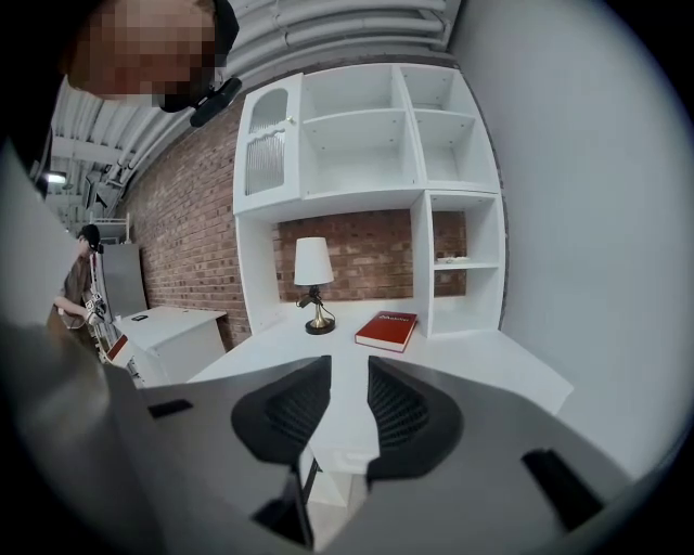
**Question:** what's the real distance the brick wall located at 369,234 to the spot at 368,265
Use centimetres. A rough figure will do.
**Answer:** 16 cm

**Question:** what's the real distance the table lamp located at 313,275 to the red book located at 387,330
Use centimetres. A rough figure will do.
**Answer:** 33 cm

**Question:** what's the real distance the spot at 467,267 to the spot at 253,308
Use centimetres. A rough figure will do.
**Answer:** 85 cm

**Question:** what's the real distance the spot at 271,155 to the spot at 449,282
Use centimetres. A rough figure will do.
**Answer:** 98 cm

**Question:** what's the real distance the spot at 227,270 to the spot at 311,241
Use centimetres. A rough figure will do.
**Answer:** 80 cm

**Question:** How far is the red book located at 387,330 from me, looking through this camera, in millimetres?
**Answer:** Estimated at 570 mm.

